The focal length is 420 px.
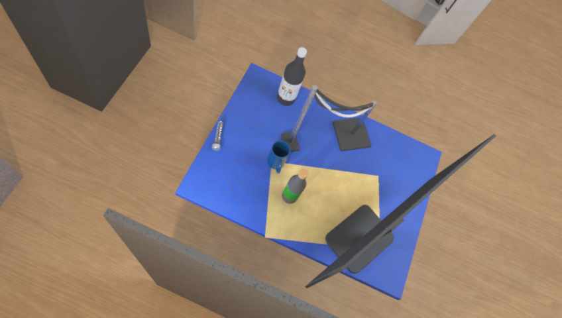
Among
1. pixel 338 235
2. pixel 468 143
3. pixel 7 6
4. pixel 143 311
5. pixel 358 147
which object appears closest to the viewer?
pixel 338 235

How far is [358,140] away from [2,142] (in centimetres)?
184.7

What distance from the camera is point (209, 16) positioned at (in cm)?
275.5

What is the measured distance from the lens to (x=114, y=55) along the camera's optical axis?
2.204m

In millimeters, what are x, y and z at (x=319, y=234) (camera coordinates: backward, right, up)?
(-1485, 135, -267)

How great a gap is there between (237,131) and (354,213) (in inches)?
21.00

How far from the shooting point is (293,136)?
1.544m

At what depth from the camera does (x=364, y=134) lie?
65.50 inches

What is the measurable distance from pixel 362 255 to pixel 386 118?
1.404m

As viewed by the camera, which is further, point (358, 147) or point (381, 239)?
point (358, 147)

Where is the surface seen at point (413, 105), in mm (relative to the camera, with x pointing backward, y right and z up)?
(-2756, 870, 351)

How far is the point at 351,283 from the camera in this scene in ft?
7.287

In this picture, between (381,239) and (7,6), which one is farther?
(7,6)

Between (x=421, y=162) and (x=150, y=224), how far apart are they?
53.69 inches

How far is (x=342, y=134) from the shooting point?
164.7 cm

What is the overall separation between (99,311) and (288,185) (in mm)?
1217

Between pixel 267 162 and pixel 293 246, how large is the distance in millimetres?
322

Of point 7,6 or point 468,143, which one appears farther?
point 468,143

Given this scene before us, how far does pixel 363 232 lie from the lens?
1506 mm

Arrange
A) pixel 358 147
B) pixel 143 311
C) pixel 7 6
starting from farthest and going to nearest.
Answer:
pixel 143 311
pixel 7 6
pixel 358 147

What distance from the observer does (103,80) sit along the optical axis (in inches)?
87.25

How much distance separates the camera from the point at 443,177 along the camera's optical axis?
108.8 centimetres

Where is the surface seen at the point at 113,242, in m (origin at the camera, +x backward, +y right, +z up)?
(-2.096, -0.837, -0.416)
